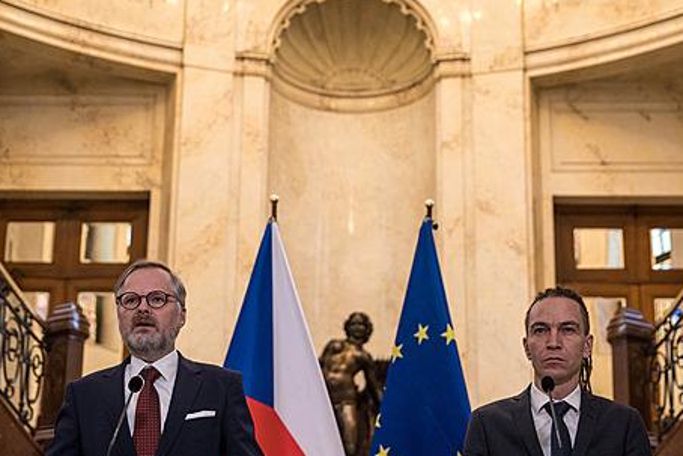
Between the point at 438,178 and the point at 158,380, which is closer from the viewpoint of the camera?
the point at 158,380

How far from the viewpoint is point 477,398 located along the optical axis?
10.2 m

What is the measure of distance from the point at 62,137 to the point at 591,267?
5.23 m

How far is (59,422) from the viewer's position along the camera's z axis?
10.4 feet

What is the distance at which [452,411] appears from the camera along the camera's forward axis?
496 cm

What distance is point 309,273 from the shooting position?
11399 mm

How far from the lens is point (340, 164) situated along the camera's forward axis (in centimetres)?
1191

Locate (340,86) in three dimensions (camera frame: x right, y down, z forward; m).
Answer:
(-0.01, -1.43, 12.15)

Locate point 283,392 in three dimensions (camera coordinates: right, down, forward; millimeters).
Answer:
(-236, 668, 4895)

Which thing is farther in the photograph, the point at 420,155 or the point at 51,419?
the point at 420,155

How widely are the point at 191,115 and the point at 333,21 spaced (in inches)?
73.7

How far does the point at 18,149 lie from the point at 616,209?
577 centimetres

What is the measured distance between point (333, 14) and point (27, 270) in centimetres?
386

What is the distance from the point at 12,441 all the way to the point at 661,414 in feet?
12.6

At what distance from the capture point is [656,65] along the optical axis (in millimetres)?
11094

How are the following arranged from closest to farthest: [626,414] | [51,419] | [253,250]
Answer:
1. [626,414]
2. [51,419]
3. [253,250]

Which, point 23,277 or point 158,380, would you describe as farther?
point 23,277

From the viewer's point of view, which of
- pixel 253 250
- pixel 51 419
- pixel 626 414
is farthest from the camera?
pixel 253 250

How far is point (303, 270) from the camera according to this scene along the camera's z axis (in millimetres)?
11376

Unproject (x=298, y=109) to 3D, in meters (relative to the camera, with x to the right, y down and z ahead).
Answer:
(-0.42, -1.17, 11.89)

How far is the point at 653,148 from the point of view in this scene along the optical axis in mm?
11499

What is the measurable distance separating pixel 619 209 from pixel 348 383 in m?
3.97

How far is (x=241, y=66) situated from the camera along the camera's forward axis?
11051 mm
